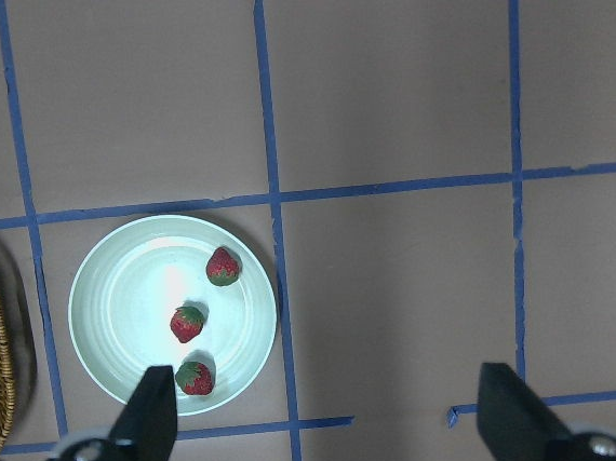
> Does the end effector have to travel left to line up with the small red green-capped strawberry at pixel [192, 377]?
Yes.
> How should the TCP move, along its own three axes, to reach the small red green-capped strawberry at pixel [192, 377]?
0.111 meters to the left, then 0.142 meters down, then 0.300 meters forward.
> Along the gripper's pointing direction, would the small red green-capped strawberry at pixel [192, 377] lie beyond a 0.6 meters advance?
No.
